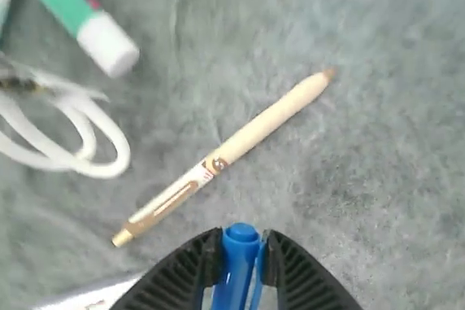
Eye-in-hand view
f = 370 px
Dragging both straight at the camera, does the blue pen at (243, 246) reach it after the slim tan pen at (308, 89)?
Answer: No.
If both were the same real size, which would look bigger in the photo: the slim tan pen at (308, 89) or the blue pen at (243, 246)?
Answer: The blue pen.
